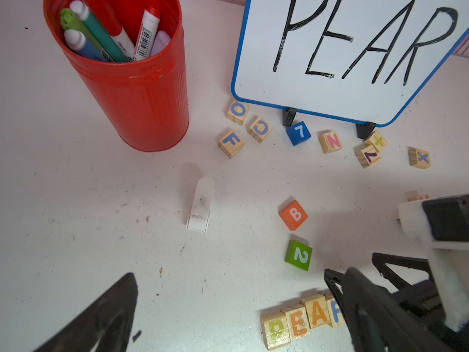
**Question:** How far off is the white cap @ (x=75, y=38) from whoever took this picture? Use a full sentence.
**Answer:** The white cap @ (x=75, y=38) appears at a camera distance of 0.16 metres.

**Question:** How far off is the block @ (x=298, y=255) from whoever took this picture? Use a full sentence.
**Answer:** The block @ (x=298, y=255) appears at a camera distance of 0.27 metres.

**Question:** How far off is the whiteboard @ (x=401, y=37) from whoever took this picture? Use a full sentence.
**Answer:** The whiteboard @ (x=401, y=37) appears at a camera distance of 0.27 metres.

**Question:** Which direction, up or down in its own view, must the hand go to point right at the whiteboard @ (x=401, y=37)? Use a full sentence.
**Answer:** In image space, the end effector points at the whiteboard @ (x=401, y=37) after moving up.

